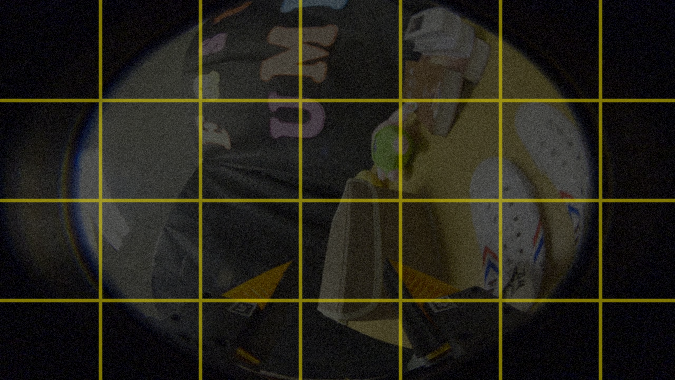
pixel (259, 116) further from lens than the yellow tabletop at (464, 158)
yes
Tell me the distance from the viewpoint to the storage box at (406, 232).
about 9.8 inches
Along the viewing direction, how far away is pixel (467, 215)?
about 8.6 inches
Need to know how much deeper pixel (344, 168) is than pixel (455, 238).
about 31.6 inches
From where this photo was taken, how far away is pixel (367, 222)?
about 9.5 inches
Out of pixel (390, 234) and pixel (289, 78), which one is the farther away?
pixel (289, 78)
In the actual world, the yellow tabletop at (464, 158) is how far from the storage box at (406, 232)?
about 7.1 inches
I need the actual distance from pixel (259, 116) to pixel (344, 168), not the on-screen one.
about 24.3 inches
